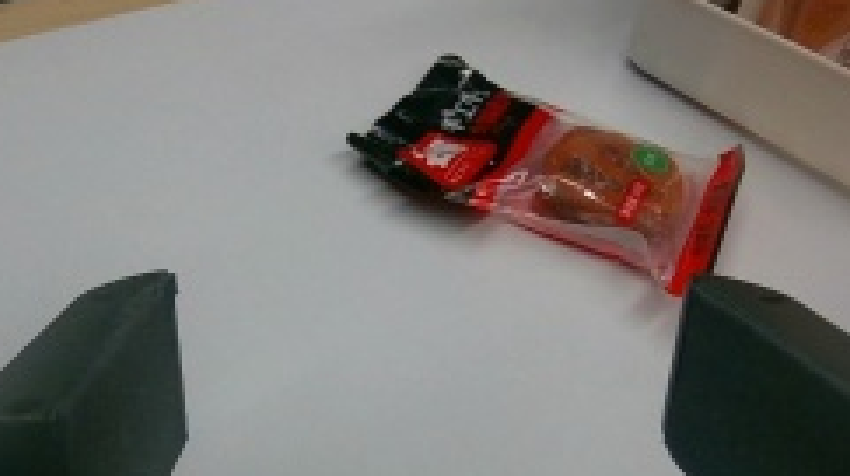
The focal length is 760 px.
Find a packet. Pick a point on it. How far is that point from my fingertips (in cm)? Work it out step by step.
Where the fingertips would meet: at (414, 321), depth ≈ 10.8 cm
Packet: at (480, 148), depth ≈ 32.6 cm
Forward = object depth − fingertip depth = 32.6 − 10.8 = 21.8 cm
Right of the fingertips ≈ 3.8 cm
Down from the fingertips ≈ -8.4 cm
Total distance = √(forward² + right² + down²) = √(21.8² + 3.8² + (-8.4)²) = 23.7 cm
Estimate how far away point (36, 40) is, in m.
0.357
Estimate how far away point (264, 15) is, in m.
0.399
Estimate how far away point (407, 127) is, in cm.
33.6
